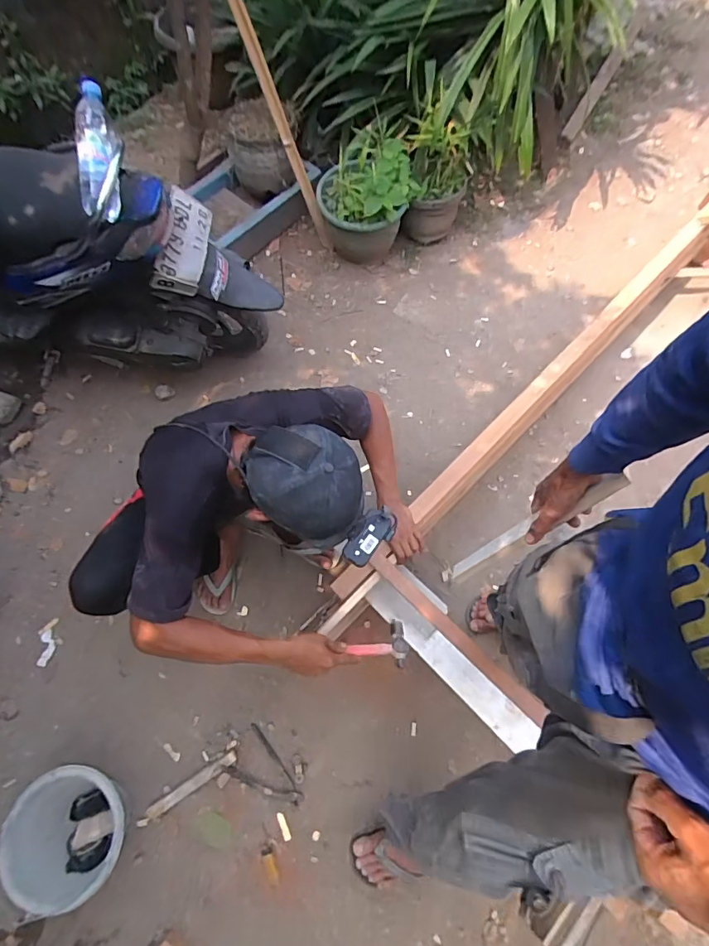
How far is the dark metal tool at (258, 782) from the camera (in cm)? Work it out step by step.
Edge pixels: (234, 762), (302, 800)
True size parallel to the image plane ≈ 19.4 cm
Size in pixels = √((302 - 234)² + (800 - 762)²) = 78 px
Focal length ≈ 470 px
Depth = focal length × true size / size in pixels = 470 × 19.4 / 78 = 116.9 cm
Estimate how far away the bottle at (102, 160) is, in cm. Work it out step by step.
Edge pixels: (96, 83), (96, 220)
True size parallel to the image plane ≈ 25.7 cm
Size in pixels = 220 - 83 = 137 px
Depth = focal length × true size / size in pixels = 470 × 25.7 / 137 = 88.2 cm
